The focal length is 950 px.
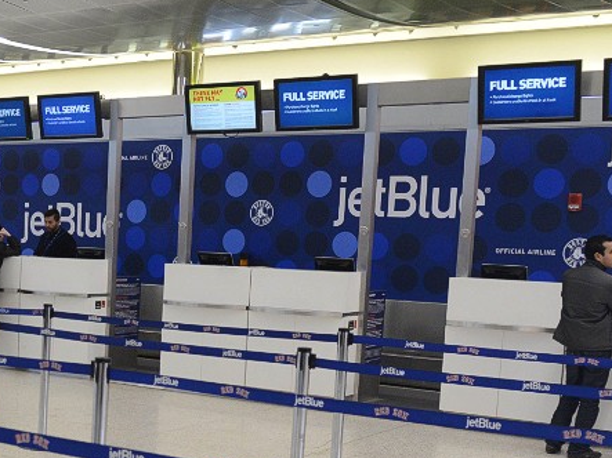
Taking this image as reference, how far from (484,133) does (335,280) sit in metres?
2.50

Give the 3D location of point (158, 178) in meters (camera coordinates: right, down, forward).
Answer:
(-1.83, -0.63, 11.79)

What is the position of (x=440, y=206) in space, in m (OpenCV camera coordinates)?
(1.43, -0.24, 10.11)

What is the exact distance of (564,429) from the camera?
357 cm

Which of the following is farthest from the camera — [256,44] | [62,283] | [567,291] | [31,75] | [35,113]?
[31,75]

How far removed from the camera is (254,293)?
8.91 metres

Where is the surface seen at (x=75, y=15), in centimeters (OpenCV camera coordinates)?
(-388, -359, 1593)

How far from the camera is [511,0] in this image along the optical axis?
46.7ft

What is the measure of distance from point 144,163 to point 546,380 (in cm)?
618

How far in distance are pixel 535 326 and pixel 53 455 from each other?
3.81 metres

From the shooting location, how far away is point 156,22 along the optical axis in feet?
53.6

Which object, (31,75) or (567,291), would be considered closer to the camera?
(567,291)

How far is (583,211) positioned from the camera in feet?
30.7

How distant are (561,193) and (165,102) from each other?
415 centimetres

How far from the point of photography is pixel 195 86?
9408 mm

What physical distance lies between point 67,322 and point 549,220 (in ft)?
17.0

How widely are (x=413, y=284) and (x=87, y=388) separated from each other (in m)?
3.56

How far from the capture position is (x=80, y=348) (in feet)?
32.8

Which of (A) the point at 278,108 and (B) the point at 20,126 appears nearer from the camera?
(A) the point at 278,108

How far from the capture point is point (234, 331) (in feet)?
25.2

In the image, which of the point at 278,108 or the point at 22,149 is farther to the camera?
the point at 22,149

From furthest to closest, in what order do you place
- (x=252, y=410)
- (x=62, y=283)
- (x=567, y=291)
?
(x=62, y=283), (x=252, y=410), (x=567, y=291)

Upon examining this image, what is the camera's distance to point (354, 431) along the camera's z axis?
7251mm
